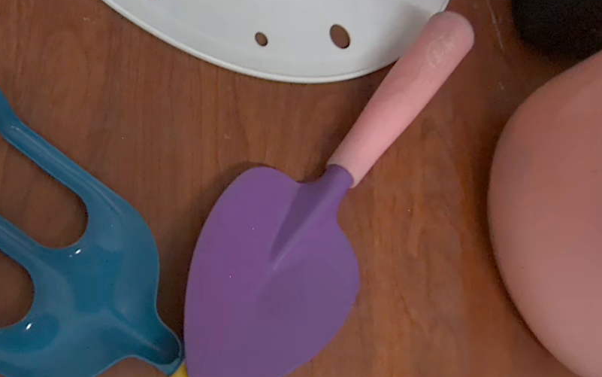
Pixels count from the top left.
Prompt: Camera distance of pixel (491, 56), in inches?
Response: ~13.1 in

Prompt: Depth reading at pixel (268, 326), in inches?
Response: ~7.6 in

Prompt: For this image, determine the depth of pixel (213, 292). Use inches.
Response: ~7.2 in

Prompt: How far does the camera sit from pixel (169, 61), in inches?
Response: ~8.3 in

Prompt: Tell me how far into the scene pixel (500, 129) sits, measured from the camera. Use inches.
Response: ~12.6 in

